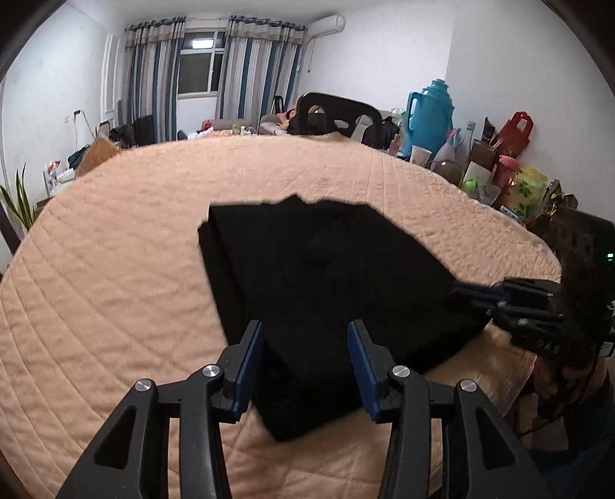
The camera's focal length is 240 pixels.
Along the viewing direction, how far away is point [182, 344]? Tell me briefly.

In camera coordinates, point [182, 344] has a depth of 13.6 cm.

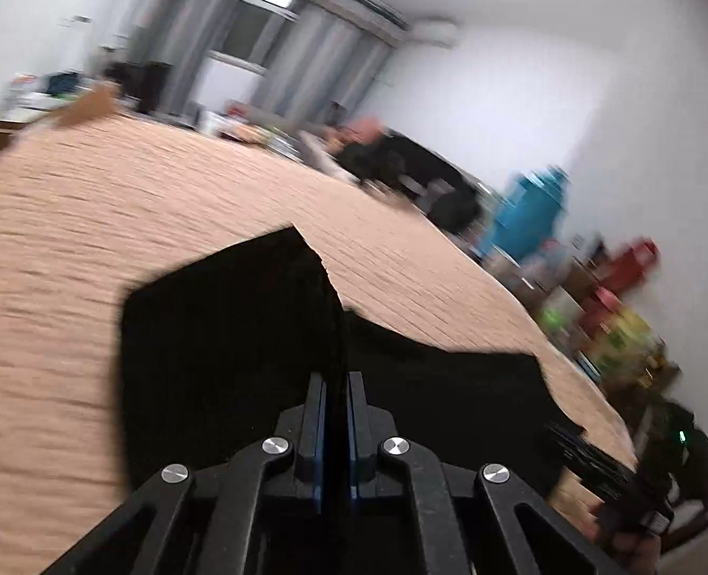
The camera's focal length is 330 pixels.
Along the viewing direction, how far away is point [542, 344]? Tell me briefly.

In camera coordinates, point [542, 344] has a depth of 55.4 cm.

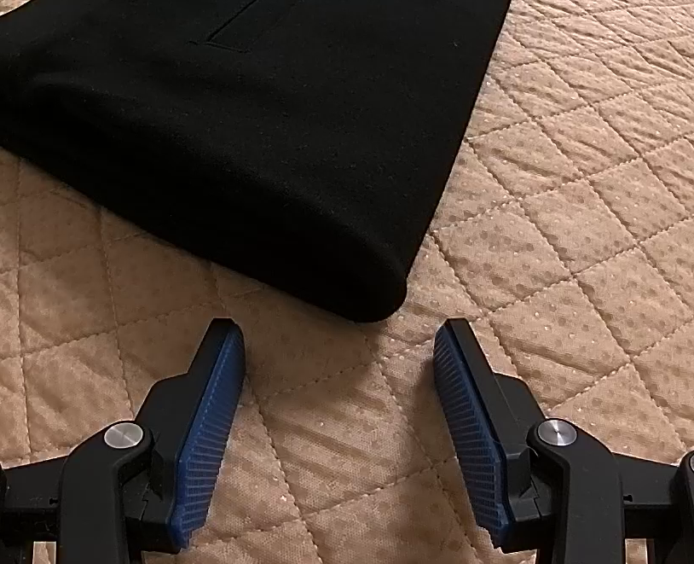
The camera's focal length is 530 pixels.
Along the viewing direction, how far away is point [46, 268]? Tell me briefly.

In camera coordinates, point [46, 268] has a depth of 14.1 cm.

